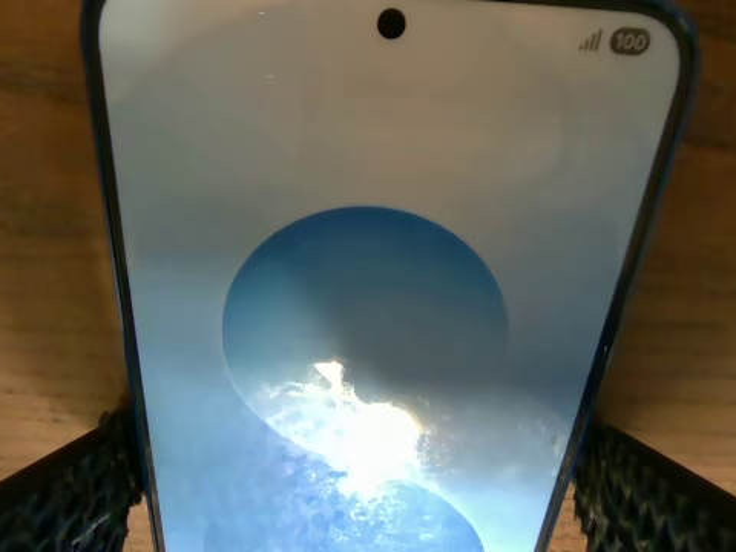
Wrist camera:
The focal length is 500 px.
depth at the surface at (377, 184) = 3 inches.
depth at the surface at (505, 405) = 3 inches.
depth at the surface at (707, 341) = 3 inches.
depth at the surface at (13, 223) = 3 inches.
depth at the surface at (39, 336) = 3 inches.
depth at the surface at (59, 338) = 3 inches.
